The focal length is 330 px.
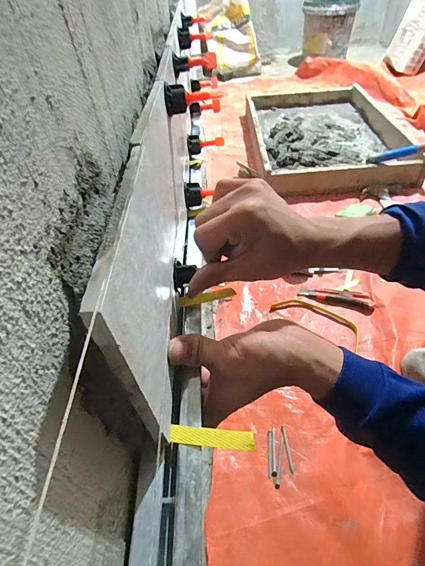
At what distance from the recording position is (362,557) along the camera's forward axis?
0.471 meters

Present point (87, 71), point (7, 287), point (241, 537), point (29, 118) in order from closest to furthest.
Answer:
point (7, 287) < point (29, 118) < point (87, 71) < point (241, 537)

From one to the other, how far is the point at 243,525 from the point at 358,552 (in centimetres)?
16.6

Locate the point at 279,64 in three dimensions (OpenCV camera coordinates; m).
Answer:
(0.462, -1.505, 2.274)

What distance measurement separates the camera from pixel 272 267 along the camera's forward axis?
0.917 ft

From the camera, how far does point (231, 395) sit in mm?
258

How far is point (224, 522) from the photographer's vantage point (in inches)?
19.97

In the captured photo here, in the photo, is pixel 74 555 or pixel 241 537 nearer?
pixel 74 555

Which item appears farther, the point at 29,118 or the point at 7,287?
the point at 29,118

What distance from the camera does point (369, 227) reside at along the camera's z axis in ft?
0.961

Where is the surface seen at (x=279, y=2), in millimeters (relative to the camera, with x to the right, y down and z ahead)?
(435, -1832, 2156)

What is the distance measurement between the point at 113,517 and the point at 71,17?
28.3 cm

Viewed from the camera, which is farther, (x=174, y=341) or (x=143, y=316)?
(x=174, y=341)

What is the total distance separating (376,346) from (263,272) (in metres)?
0.527

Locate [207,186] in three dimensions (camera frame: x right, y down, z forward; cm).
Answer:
(-1.9, -36.8, 125.9)

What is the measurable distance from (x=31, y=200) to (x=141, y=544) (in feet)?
0.663

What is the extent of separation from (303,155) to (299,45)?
1.697m

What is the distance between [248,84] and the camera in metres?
2.014

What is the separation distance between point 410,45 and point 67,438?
2490mm

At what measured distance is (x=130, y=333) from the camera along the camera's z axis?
16.0 cm

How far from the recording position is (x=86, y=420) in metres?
0.164

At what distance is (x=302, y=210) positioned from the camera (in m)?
1.086

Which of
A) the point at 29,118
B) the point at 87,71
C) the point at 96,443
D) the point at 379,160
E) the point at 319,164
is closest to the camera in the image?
the point at 29,118
